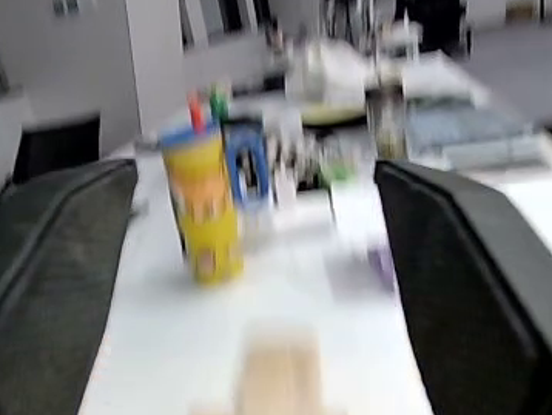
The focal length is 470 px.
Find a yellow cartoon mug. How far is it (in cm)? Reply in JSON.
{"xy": [205, 212], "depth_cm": 60.0}
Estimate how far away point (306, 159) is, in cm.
83.9
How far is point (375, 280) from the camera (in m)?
0.566
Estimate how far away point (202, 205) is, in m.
0.598
